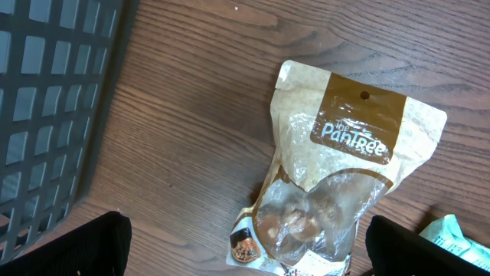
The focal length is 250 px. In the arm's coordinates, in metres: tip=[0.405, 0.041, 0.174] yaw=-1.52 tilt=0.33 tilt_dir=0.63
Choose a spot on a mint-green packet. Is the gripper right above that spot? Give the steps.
Mint-green packet: at (442, 233)
Spot straight below the gripper: (274, 145)
Gap right in the image ≈ 0.156 m
Gap up in the image ≈ -0.073 m
Image right, in the arm's axes = (cos(yaw), sin(yaw)) = (cos(-1.52), sin(-1.52)) = (0.051, -0.999)
Image up, in the arm's axes = (-sin(yaw), cos(yaw)) = (0.999, 0.051)
Move = gap right · image right + gap up · image up = 0.156 · (0.051, -0.999) + (-0.073) · (0.999, 0.051) = (-0.065, -0.160) m
Goal = tip + move = (0.405, 0.041) + (-0.065, -0.160) = (0.340, -0.119) m
Length of the move = √((-0.065)² + (-0.160)²) = 0.173 m
Lined up (within 0.02 m)? 0.173 ≥ 0.02, so no
